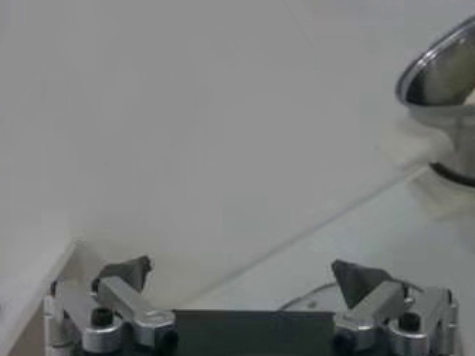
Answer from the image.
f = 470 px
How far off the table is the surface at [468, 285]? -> 0.0 cm
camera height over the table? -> 38.0 cm
